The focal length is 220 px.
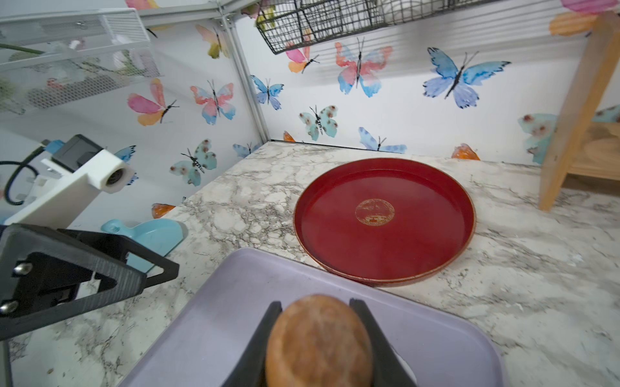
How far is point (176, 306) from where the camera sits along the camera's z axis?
1.134ft

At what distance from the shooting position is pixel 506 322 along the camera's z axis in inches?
9.35

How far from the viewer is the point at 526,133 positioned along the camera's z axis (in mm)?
417

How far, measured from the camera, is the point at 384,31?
47.3cm

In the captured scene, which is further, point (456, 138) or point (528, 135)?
point (456, 138)

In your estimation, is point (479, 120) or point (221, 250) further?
point (479, 120)

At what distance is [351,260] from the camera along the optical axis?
1.109 feet

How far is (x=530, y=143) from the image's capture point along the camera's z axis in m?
0.421

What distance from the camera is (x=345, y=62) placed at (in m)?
0.553

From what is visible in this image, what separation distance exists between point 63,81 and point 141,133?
9.67 inches

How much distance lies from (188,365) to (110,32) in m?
0.563

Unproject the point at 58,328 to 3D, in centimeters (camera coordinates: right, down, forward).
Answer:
(-42.0, 21.1, 35.9)

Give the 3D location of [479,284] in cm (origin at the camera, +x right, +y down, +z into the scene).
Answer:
(21.2, 10.9, 27.3)

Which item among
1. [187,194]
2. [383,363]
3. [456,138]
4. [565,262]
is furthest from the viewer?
[187,194]

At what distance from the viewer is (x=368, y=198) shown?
1.451 feet

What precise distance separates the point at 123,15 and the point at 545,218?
76.0cm

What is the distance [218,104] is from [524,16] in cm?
74.4
